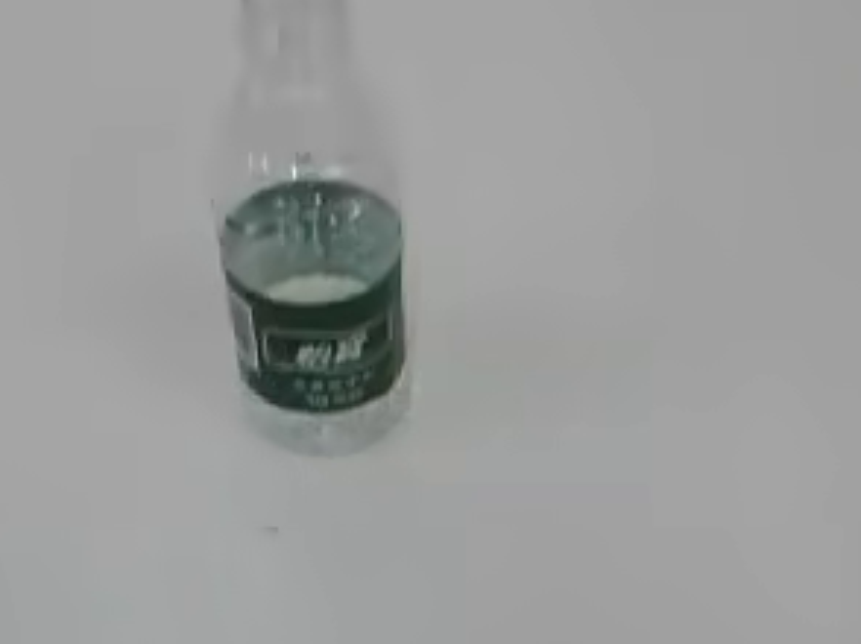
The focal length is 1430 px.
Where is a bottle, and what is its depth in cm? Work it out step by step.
Location: (306, 209)
Endpoints: (218, 218), (393, 198)
Span in pixels = √((393 − 218)² + (218 − 198)²) = 176 px
True span ≈ 5.4 cm
Distance = focal length × true span ÷ span in pixels = 1430 × 5.4 ÷ 176 = 43.9 cm
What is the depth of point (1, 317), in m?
0.538
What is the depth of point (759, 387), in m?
0.533
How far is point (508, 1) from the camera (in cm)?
70.2
